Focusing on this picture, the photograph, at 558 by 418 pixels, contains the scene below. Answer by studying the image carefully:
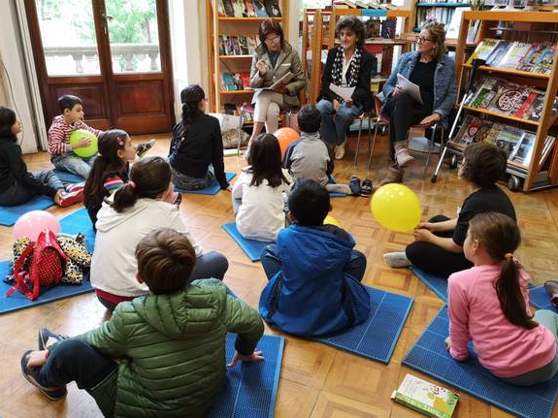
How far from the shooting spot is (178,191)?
4.03 meters

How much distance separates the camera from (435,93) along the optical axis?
4.33 meters

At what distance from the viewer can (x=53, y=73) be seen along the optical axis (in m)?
5.11

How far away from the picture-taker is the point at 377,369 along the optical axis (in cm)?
206

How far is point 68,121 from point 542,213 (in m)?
3.96

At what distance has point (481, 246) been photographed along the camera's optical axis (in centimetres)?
183

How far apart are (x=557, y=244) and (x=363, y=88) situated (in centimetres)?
227

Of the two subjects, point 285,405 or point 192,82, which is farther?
point 192,82

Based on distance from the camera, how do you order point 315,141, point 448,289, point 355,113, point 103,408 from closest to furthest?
point 103,408 → point 448,289 → point 315,141 → point 355,113

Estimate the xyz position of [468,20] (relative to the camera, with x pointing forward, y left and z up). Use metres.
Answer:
(4.53, -1.80, 1.79)

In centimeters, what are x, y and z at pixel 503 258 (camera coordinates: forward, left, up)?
(183, -86, -19)

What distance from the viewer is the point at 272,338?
222 cm

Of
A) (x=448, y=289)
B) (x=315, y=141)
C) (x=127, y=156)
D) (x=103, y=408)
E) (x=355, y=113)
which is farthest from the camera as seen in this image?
(x=355, y=113)

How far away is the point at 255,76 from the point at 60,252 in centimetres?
290

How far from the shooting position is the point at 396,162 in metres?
4.39

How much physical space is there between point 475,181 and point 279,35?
3.05 m

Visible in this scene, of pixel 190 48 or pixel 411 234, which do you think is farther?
pixel 190 48

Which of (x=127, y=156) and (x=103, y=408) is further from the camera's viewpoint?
(x=127, y=156)

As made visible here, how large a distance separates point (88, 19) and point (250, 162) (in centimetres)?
322

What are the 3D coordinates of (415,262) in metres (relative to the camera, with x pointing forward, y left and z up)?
(2.81, -0.81, -0.32)

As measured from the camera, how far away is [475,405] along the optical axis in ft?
6.21

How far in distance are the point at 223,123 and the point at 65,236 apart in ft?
8.89

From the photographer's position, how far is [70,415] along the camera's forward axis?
5.91 ft
